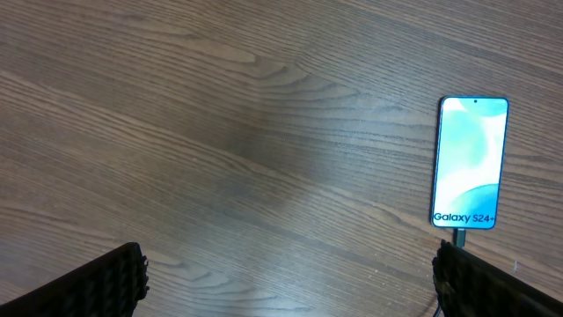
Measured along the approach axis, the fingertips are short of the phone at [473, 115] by 247 millimetres.
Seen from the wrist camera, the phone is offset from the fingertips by 222 millimetres to the right.
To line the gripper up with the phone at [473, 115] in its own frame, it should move 222 millimetres to the right and 27 millimetres down.
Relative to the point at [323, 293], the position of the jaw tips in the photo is higher.
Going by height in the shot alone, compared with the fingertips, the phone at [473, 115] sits higher.
